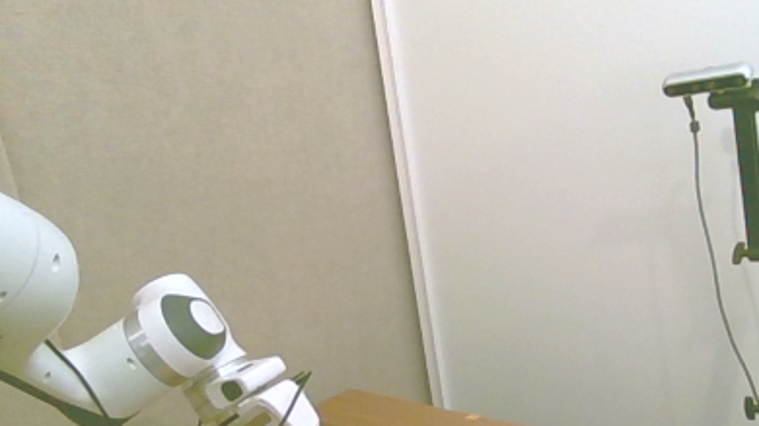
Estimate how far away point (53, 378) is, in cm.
75.1
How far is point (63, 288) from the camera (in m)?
0.63
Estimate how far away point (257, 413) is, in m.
0.90
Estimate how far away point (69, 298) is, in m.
0.64
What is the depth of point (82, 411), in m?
0.81
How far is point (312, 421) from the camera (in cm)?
87.9
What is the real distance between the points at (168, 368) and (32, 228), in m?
0.24
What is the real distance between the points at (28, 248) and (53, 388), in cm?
21.3
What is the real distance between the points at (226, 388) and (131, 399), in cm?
10.3
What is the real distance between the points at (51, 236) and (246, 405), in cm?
32.3
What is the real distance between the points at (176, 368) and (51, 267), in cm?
22.6
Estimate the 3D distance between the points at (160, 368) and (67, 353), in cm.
9.9
